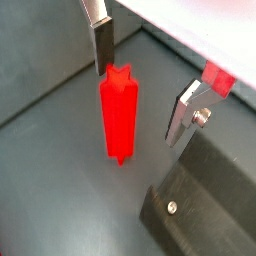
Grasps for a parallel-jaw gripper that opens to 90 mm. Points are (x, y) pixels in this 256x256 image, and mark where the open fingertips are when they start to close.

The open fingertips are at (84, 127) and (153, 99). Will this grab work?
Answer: Yes

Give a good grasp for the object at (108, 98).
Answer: [[90, 107], [146, 105]]

